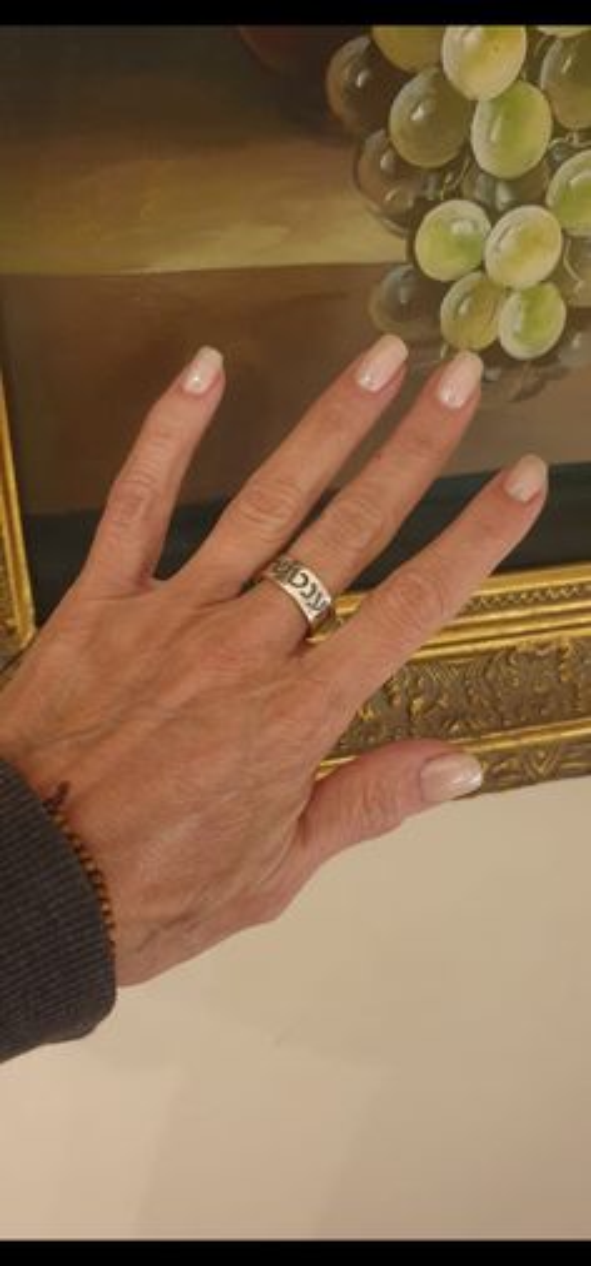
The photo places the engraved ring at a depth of 20.4 inches.
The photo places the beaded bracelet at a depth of 19.1 inches.
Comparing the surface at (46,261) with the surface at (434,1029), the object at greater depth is the surface at (434,1029).
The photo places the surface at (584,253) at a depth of 23.6 inches.
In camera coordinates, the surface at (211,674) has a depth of 20.2 inches.
